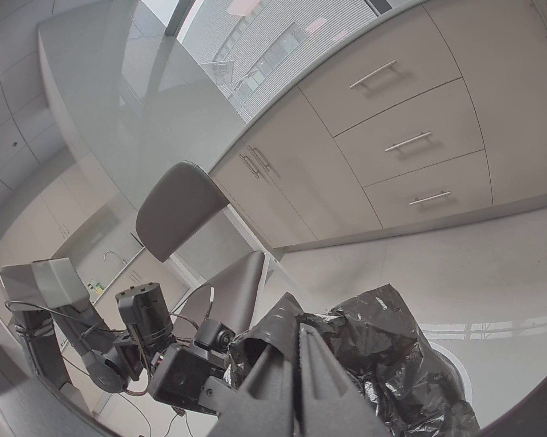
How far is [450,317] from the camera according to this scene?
1.214 feet

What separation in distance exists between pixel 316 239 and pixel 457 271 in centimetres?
69.9

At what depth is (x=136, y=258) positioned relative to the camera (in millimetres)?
2000

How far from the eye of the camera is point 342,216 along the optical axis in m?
0.821

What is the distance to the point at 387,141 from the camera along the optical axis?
1.674ft

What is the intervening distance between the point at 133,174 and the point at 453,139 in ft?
4.515

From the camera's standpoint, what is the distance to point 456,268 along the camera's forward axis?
0.459 m

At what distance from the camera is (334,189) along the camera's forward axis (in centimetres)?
75.1

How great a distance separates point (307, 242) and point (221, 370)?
1.063 m

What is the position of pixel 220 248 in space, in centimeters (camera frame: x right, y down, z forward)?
(-32.1, 17.5, 111.3)

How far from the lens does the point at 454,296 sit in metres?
0.402

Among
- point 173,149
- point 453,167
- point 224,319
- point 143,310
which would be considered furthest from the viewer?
point 173,149

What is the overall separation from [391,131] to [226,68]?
1.307 metres

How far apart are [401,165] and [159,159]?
1193mm

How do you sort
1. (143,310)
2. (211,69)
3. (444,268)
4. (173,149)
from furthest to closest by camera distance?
(211,69)
(173,149)
(444,268)
(143,310)

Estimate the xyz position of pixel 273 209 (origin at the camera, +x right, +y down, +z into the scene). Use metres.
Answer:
(0.000, -0.050, 1.050)

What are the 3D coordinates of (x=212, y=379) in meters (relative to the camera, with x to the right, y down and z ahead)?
(-0.056, 0.136, 0.126)

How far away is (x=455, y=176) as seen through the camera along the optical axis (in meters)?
0.434

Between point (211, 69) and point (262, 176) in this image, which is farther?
point (211, 69)

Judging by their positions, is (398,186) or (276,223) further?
(276,223)

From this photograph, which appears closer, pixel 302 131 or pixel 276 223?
pixel 302 131

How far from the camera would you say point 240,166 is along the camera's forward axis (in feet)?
3.146

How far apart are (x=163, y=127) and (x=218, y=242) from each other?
0.799m
